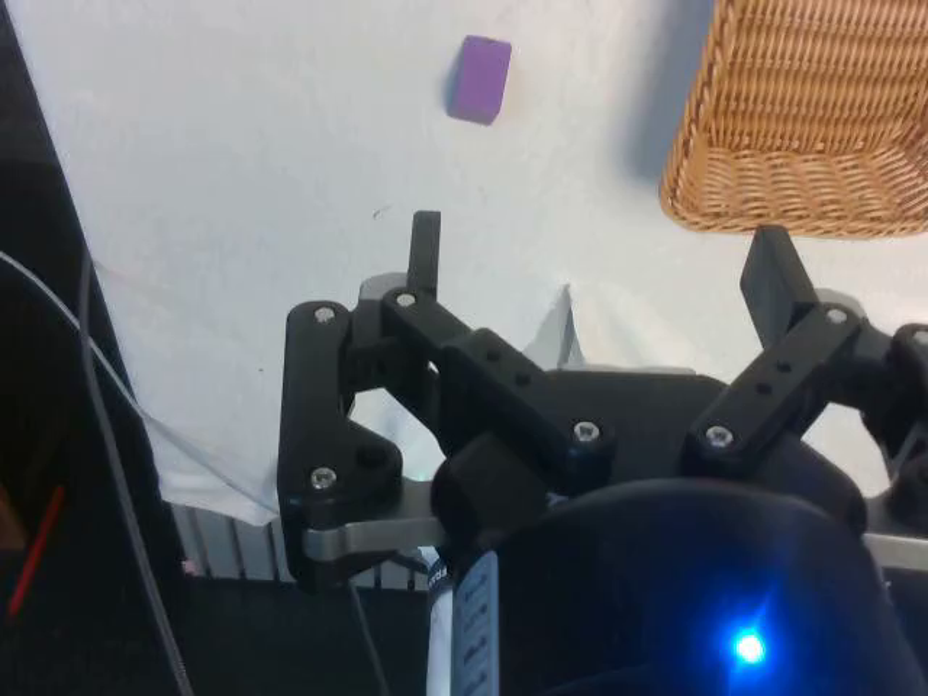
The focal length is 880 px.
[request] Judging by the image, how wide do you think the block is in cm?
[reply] 2.9
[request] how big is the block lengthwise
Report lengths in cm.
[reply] 4.9
